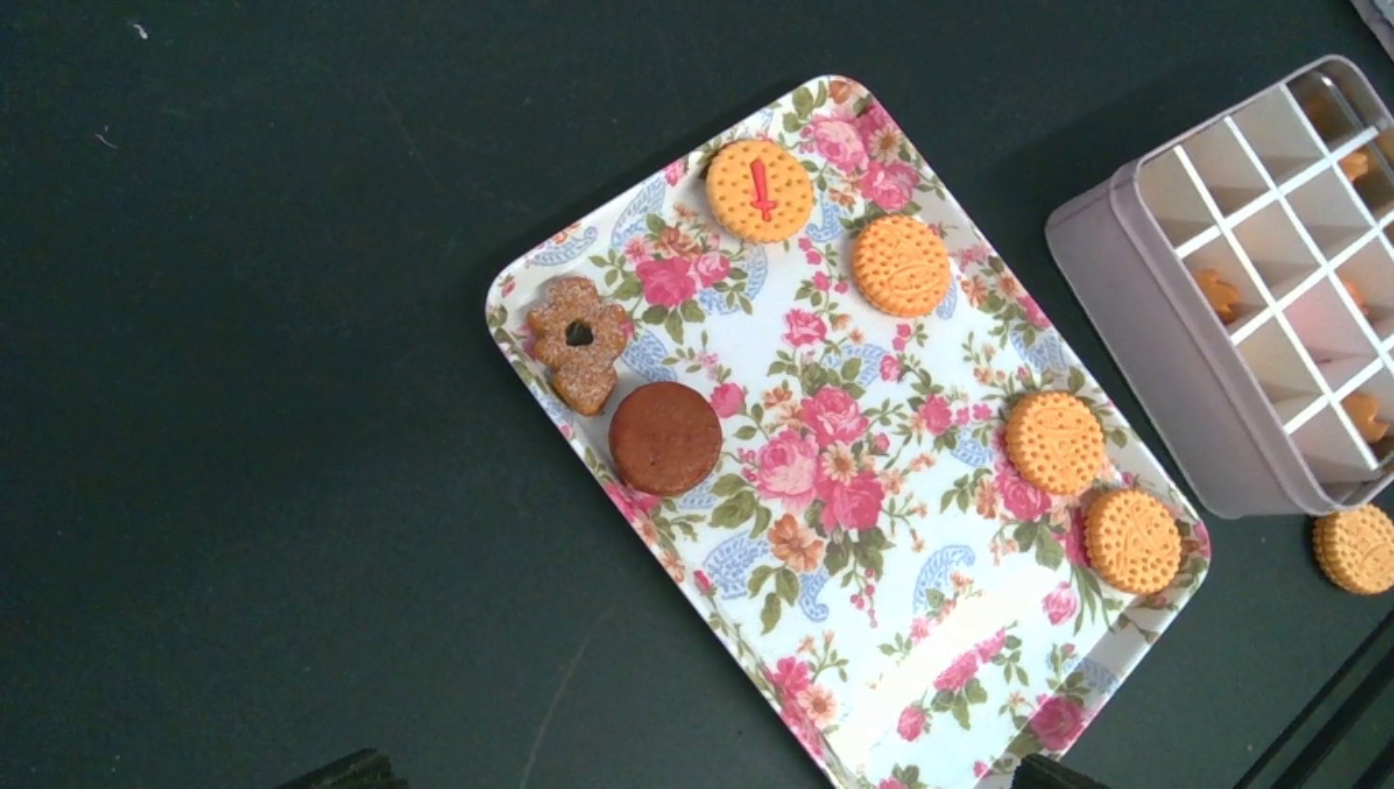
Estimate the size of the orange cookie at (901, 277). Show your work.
Physical size: about 4.8 cm
Edge pixels: (901, 216), (901, 316)
Apparent size = 316 - 216 = 100 px
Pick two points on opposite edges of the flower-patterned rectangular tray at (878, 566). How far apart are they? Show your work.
Physical size: about 29.6 cm
Edge pixels: (651, 177), (1079, 734)
Apparent size = sqrt((1079 - 651)^2 + (734 - 177)^2) = 702 px
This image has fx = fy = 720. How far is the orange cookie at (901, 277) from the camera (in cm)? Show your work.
Depth = focal length * physical size / apparent size = 720 * 4.8 / 100 = 34.6 cm
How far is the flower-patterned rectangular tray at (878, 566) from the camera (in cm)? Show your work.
Depth = focal length * physical size / apparent size = 720 * 29.6 / 702 = 30.4 cm
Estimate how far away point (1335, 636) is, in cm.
36.0
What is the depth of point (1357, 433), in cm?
31.9
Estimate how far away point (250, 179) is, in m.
0.28
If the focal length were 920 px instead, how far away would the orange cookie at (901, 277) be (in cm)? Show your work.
Depth = focal length * physical size / apparent size = 920 * 4.8 / 100 = 44.2 cm
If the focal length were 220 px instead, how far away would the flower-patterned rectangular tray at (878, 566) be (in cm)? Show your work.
Depth = focal length * physical size / apparent size = 220 * 29.6 / 702 = 9.3 cm
